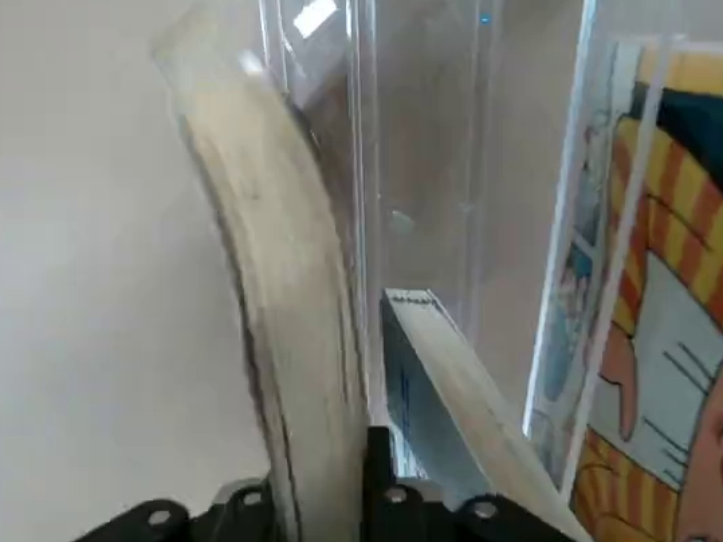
Looking at this photo, what's the depth of the point at (24, 467)? 42.6 cm
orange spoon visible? nope
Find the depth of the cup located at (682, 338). This photo doesn't show any cup.
Work out how far the point at (655, 518) is from the book located at (281, 306). 9.1 cm
